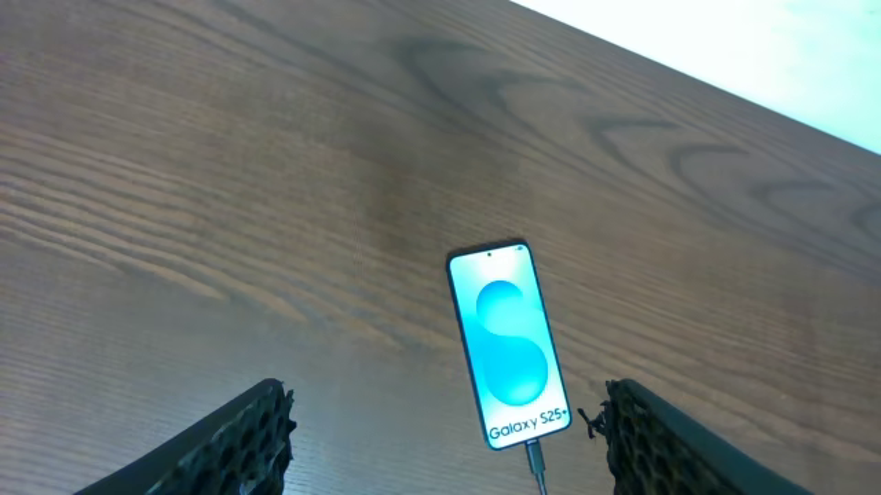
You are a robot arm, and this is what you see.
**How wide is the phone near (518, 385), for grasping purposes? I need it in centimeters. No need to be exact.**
Around 7 cm.

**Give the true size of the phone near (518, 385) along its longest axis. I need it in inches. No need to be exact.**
Around 6 in.

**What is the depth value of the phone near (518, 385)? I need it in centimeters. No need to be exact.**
Around 36 cm.

